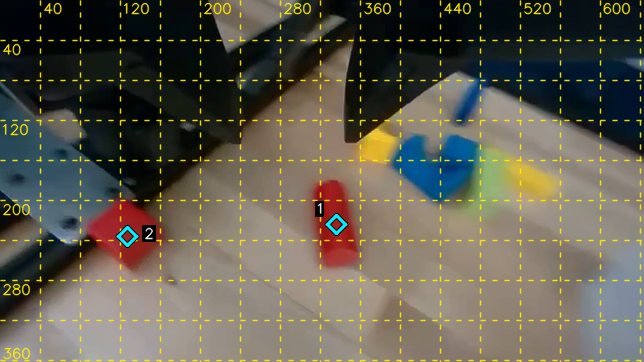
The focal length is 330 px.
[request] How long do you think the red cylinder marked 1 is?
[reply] 65 mm
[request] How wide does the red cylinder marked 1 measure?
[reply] 28 mm
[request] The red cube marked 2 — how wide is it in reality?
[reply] 40 mm
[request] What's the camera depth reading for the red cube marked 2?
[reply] 205 mm
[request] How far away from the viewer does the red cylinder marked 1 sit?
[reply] 236 mm
